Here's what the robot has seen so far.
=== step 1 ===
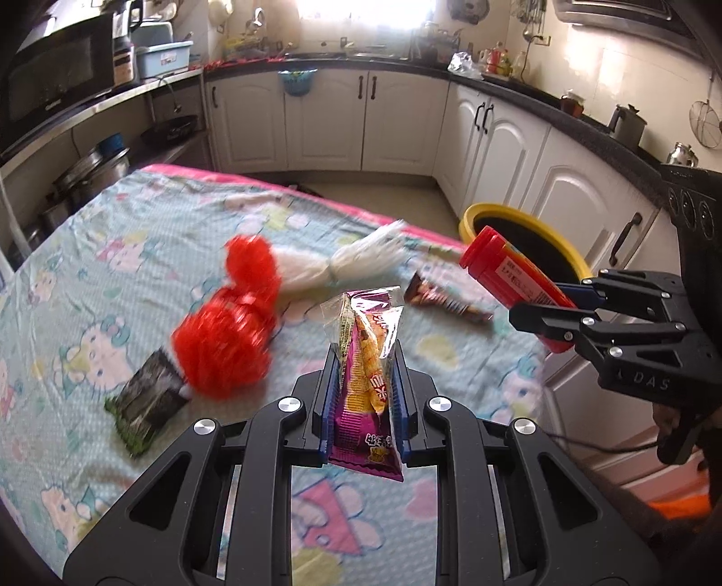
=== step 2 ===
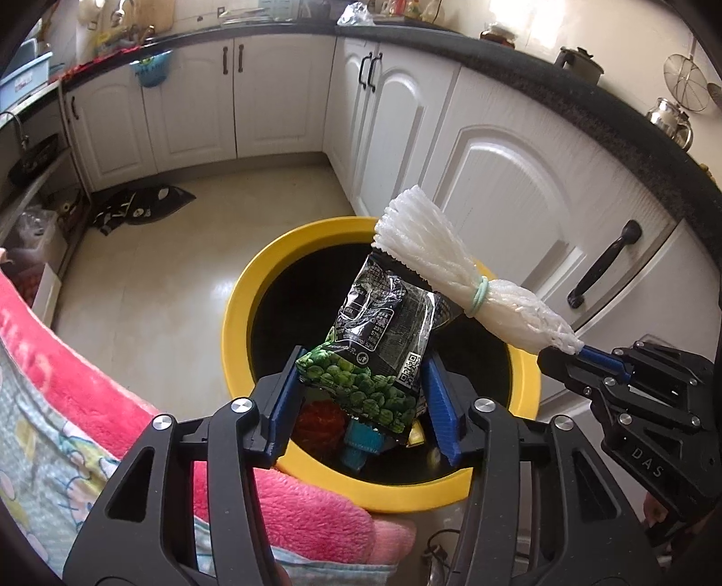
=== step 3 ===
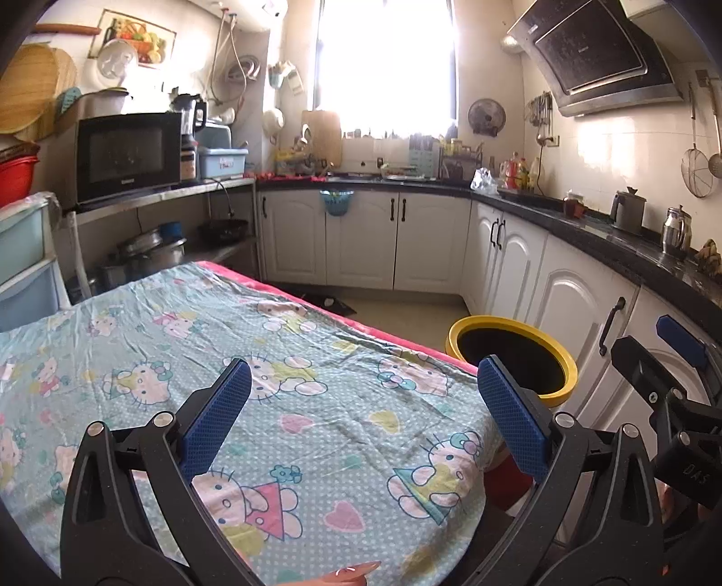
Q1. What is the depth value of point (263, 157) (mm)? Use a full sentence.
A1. Point (263, 157) has a depth from the camera of 1717 millimeters.

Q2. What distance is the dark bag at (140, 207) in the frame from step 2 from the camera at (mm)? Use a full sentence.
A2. The dark bag at (140, 207) in the frame from step 2 sits 931 millimeters from the camera.

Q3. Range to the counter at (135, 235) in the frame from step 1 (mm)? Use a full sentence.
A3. From the lens, the counter at (135, 235) in the frame from step 1 is about 282 millimeters away.

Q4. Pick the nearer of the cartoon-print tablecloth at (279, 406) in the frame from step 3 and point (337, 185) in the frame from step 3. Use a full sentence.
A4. Looking at the cartoon-print tablecloth at (279, 406) in the frame from step 3 and point (337, 185) in the frame from step 3, the camera sits closer to the cartoon-print tablecloth at (279, 406) in the frame from step 3.

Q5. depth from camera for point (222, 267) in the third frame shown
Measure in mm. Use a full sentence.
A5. Looking through the camera, point (222, 267) in the third frame shown is about 666 millimeters away.

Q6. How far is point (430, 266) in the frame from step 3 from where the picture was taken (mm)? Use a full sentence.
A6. Looking through the camera, point (430, 266) in the frame from step 3 is about 1595 millimeters away.

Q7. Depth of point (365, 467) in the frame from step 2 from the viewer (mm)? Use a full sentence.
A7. Relative to the camera, point (365, 467) in the frame from step 2 sits at a depth of 280 millimeters.

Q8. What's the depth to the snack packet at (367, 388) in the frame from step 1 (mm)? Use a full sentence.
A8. The estimated depth of the snack packet at (367, 388) in the frame from step 1 from the camera is 96 millimeters.

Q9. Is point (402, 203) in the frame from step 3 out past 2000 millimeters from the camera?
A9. nope

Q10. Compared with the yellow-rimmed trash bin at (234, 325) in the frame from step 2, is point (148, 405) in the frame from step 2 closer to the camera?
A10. yep

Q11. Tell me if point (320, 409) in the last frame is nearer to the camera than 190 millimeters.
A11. nope

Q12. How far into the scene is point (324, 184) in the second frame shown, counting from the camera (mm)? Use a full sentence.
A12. Point (324, 184) in the second frame shown is at a depth of 1206 millimeters.

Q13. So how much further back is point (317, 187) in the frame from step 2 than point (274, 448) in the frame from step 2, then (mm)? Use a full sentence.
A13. The difference in camera distance, point (317, 187) in the frame from step 2 minus point (274, 448) in the frame from step 2, is 1119 millimeters.

